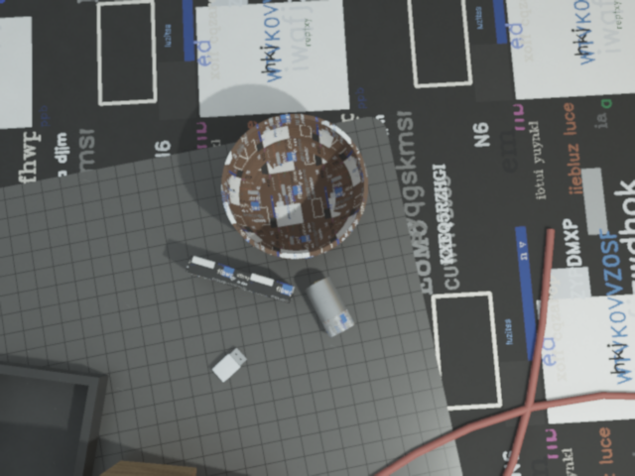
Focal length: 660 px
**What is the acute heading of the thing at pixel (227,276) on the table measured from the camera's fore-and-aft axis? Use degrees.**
74

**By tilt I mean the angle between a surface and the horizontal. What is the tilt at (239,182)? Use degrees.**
67

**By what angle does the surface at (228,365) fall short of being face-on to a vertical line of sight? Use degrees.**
1

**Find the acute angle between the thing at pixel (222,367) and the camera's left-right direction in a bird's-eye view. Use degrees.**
43

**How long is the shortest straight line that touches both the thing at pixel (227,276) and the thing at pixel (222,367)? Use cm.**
5

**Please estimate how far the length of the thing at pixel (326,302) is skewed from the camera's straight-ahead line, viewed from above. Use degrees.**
29

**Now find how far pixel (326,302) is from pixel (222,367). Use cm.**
11

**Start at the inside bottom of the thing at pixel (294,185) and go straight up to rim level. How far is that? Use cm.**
6

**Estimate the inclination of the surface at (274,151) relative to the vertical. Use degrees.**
32

